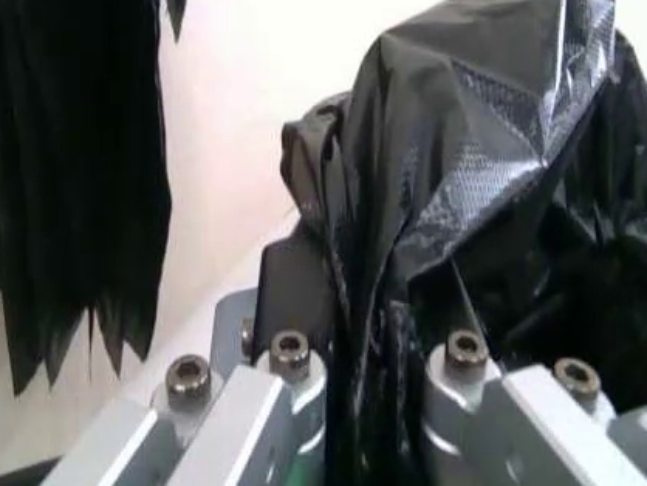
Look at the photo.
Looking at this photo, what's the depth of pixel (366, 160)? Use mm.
approx. 114 millimeters
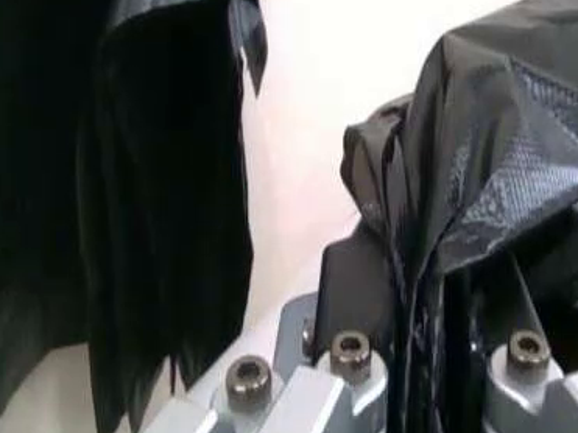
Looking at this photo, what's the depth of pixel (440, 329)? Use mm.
approx. 95 millimeters
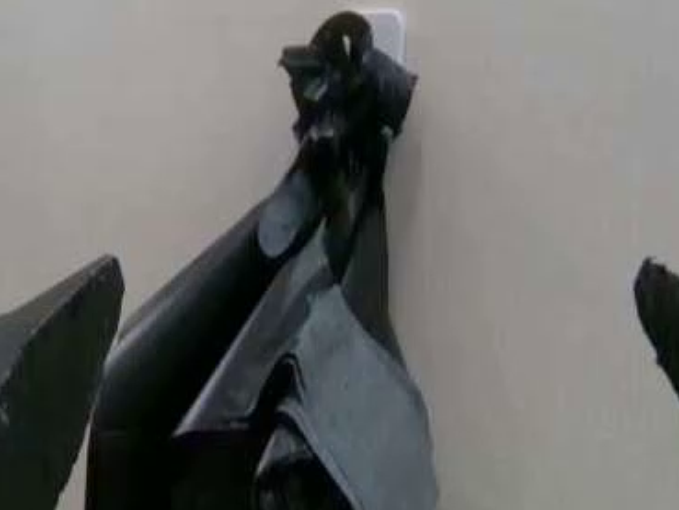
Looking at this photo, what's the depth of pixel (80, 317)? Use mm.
approx. 93 millimeters
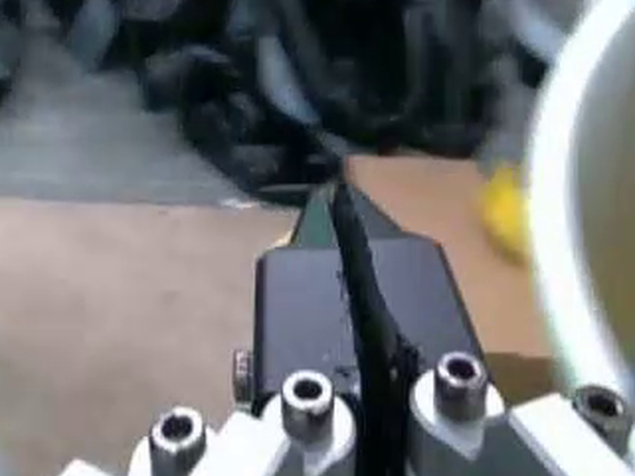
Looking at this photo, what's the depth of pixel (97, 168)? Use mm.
approx. 818 millimeters
